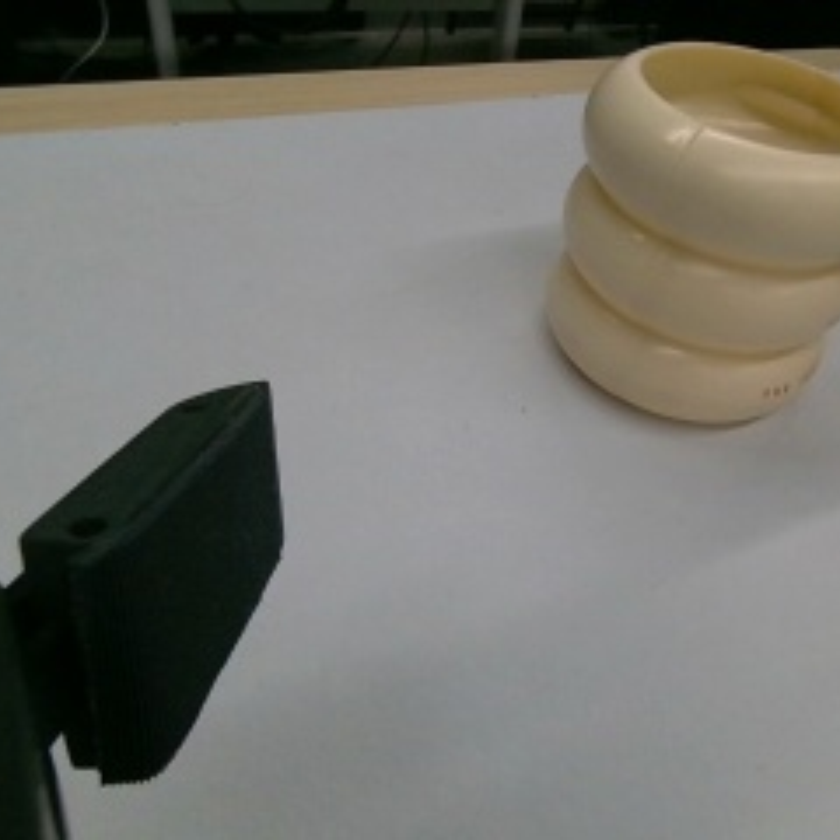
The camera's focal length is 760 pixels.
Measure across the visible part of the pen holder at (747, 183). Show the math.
Physical span ≈ 12.9 cm
Opposite edges: (698, 422), (776, 56)
Span in pixels = sqrt((776 - 698)^2 + (422 - 56)^2) = 374 px
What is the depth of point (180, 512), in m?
0.075
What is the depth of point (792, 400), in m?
0.284
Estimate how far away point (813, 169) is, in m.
0.202
